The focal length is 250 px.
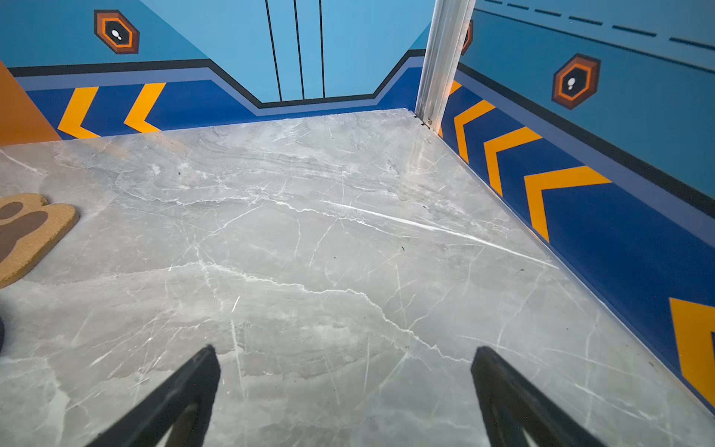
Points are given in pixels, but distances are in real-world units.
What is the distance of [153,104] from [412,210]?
40.3cm

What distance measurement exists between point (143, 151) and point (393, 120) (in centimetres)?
36.1

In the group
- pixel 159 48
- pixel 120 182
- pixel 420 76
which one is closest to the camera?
pixel 120 182

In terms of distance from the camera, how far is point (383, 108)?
0.48 m

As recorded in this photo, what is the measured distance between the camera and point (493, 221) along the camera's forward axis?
0.863 feet

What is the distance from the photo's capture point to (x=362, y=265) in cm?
22.1

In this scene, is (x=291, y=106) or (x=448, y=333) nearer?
(x=448, y=333)

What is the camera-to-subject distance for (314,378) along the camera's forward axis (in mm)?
162

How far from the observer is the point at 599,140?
0.24 metres

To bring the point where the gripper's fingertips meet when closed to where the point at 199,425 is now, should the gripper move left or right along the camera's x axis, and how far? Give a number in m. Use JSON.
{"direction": "left", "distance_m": 0.048}

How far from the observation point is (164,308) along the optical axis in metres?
0.19

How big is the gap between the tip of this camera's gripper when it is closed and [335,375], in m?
0.08

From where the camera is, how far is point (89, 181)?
0.946 ft

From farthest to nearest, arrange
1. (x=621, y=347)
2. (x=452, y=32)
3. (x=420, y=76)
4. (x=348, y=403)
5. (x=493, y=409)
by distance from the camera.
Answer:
(x=420, y=76)
(x=452, y=32)
(x=621, y=347)
(x=348, y=403)
(x=493, y=409)

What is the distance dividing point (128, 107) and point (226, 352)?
390 millimetres

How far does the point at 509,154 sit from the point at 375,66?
249 mm

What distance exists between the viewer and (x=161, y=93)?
0.37 metres

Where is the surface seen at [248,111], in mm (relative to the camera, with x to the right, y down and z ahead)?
(-166, -162, 415)

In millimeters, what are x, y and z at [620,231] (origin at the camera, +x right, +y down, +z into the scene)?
(253, 13, 233)

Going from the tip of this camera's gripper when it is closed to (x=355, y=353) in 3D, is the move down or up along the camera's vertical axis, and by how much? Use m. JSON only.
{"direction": "down", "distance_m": 0.038}

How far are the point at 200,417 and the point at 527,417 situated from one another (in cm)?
9.9

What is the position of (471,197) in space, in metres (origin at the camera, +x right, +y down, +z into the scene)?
(0.141, -0.020, 0.288)

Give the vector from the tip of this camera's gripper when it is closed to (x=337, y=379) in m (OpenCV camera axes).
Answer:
(-0.006, 0.048, 0.068)

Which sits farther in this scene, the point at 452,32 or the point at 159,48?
the point at 452,32

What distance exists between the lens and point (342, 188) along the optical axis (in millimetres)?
293

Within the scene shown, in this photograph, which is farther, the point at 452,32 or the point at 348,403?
the point at 452,32

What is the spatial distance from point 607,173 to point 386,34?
33.6 cm
